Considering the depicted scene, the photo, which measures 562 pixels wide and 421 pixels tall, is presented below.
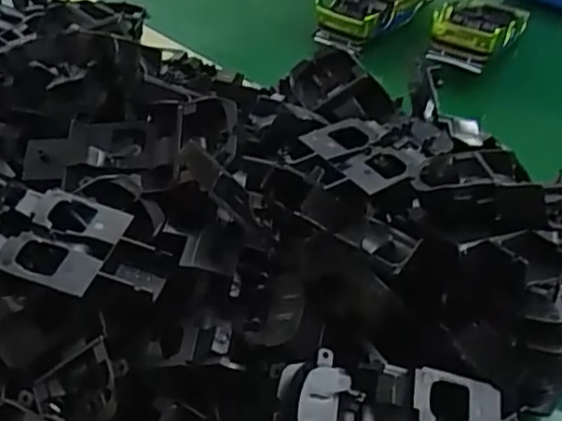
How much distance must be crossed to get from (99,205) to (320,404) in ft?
0.401

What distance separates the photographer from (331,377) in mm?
224

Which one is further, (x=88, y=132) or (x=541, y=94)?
(x=541, y=94)

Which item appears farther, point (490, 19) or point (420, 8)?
point (420, 8)

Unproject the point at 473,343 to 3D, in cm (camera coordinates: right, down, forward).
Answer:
(7.1, 4.9, 24.8)

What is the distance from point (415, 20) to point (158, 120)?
1.011ft

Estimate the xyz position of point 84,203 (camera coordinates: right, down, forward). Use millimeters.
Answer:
(-81, -3, 274)

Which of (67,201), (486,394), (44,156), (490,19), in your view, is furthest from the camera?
(490,19)

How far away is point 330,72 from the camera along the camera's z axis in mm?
362

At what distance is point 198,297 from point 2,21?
30.9 centimetres

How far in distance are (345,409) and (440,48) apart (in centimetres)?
31.1

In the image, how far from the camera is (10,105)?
367 millimetres

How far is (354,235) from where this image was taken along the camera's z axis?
9.33 inches

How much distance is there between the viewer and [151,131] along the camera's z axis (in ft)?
0.993

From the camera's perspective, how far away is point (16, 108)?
363 mm

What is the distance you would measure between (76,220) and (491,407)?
0.567 ft

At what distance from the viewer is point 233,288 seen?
256 mm

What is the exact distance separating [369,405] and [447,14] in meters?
0.346

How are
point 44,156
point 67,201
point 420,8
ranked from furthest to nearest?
1. point 420,8
2. point 44,156
3. point 67,201

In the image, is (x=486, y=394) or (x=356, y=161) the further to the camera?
(x=356, y=161)

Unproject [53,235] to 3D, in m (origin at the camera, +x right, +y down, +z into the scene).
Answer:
(-0.088, 0.010, 0.260)

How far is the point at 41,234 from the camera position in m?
0.259

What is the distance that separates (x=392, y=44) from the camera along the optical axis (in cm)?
52.9
